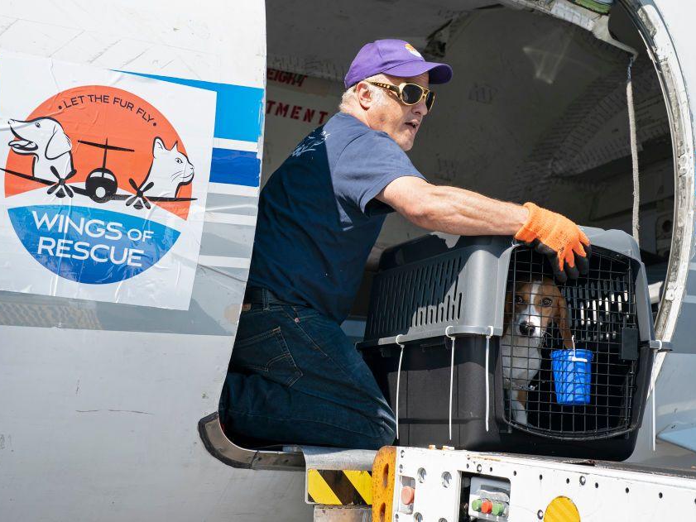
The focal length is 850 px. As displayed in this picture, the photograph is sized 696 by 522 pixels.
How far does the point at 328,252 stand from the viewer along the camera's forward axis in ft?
8.42

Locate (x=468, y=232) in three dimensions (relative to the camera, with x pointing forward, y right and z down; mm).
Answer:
(2249, 321, -77)

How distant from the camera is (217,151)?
2.21 m

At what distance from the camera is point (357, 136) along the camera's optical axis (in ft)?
8.15

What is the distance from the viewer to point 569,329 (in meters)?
2.37

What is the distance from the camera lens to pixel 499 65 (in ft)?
15.1

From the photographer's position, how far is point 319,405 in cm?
246

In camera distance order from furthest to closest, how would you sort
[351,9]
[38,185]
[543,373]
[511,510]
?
[351,9] → [543,373] → [38,185] → [511,510]

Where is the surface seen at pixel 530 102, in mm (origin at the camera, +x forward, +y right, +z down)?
(4716, 1020, -886)

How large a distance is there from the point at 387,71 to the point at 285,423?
1.14m

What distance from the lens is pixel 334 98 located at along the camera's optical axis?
4.52 meters

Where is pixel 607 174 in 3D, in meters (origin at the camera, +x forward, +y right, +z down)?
(4.56, 1.40, -0.47)

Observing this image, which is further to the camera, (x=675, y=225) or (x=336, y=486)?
(x=675, y=225)

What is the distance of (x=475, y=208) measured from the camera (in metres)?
2.23

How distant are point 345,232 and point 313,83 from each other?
2108mm

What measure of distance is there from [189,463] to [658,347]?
135 centimetres

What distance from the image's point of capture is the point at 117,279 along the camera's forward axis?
82.8 inches

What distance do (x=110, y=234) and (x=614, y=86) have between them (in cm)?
298

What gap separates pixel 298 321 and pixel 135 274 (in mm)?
560

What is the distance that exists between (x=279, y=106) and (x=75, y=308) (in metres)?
2.55

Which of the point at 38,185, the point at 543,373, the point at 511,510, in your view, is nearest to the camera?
the point at 511,510

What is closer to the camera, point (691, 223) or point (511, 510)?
point (511, 510)

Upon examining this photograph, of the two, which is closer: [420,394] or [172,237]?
[172,237]
